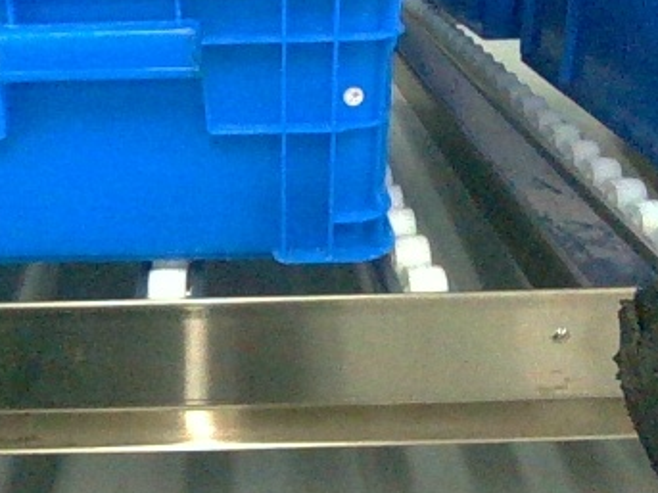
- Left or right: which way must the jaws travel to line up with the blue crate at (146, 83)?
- Left
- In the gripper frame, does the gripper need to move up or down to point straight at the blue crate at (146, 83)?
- Down
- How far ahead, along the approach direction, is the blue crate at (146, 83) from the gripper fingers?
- 28 cm
